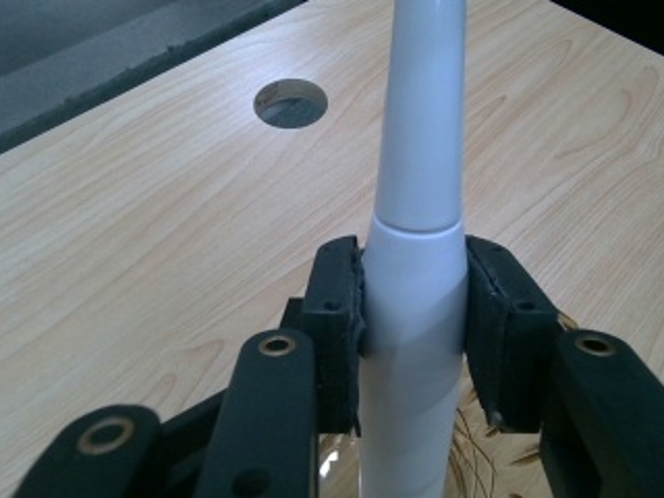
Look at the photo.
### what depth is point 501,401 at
Approximately 3 in.

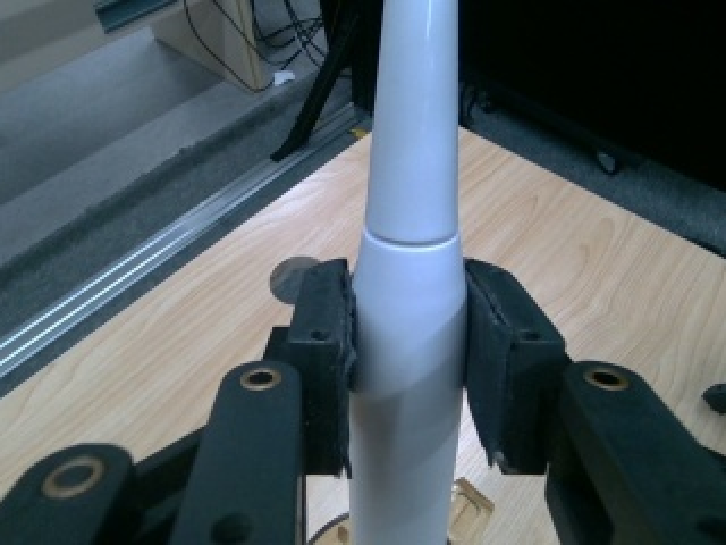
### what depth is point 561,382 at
Approximately 3 in.

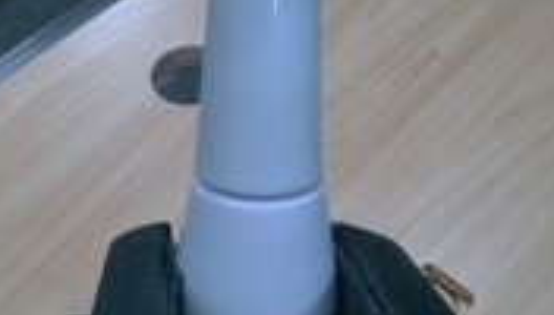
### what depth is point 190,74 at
Approximately 17 in.

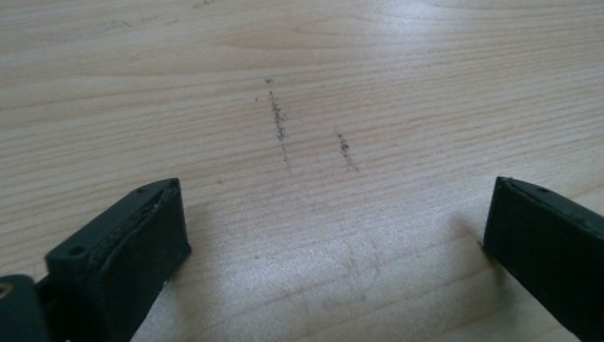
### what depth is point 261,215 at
Approximately 4 in.

